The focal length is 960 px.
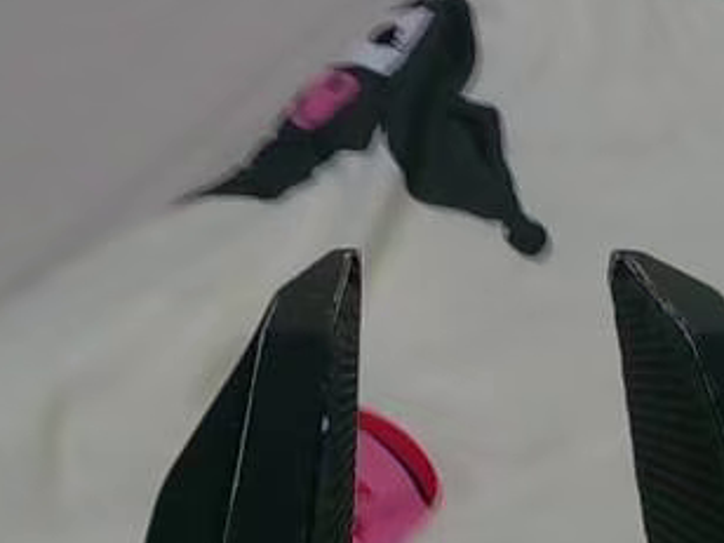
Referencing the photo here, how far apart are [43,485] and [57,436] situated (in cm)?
1.7

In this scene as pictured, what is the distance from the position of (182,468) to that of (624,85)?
0.425m

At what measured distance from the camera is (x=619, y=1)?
52.0 centimetres

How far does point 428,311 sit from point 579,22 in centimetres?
22.2

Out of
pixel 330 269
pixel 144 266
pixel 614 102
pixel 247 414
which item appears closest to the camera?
pixel 247 414

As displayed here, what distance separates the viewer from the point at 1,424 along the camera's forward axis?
32.3cm

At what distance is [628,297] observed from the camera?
0.347 ft

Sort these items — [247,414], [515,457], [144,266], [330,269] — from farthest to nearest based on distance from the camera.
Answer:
[144,266], [515,457], [330,269], [247,414]

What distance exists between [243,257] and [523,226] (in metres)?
0.115

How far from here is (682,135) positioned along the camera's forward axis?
0.441 m

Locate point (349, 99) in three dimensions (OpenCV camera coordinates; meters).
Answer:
(-0.006, -0.082, 0.455)

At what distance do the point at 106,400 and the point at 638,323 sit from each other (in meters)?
0.260

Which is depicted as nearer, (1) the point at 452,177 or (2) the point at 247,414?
(2) the point at 247,414

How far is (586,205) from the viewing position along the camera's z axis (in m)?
0.407

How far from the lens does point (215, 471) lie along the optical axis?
7.8cm

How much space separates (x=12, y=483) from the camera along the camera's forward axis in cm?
31.0

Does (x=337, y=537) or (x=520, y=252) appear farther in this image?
(x=520, y=252)

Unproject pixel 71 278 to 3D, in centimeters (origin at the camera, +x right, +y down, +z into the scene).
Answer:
(-11.1, 0.2, 37.8)

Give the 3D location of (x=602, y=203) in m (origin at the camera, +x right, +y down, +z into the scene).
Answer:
(0.104, -0.030, 0.409)

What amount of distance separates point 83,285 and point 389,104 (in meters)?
0.163

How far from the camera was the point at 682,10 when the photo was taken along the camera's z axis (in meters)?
0.517

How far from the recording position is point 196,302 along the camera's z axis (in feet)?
1.197

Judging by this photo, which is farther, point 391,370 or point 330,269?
point 391,370
